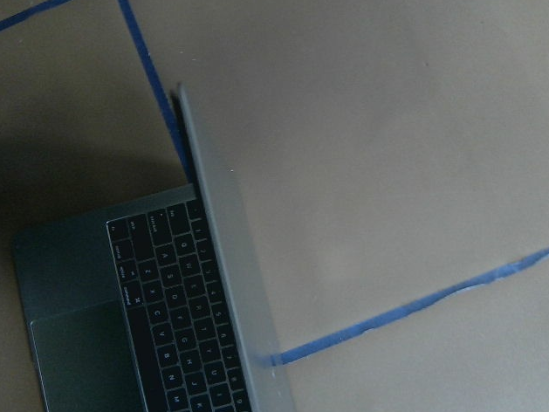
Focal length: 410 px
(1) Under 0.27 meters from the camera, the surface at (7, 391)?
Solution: no
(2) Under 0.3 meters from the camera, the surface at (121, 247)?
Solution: no
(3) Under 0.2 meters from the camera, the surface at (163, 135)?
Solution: no
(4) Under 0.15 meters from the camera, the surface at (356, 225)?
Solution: no
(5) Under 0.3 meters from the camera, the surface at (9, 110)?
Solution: no
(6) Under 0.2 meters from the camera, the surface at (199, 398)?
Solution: no
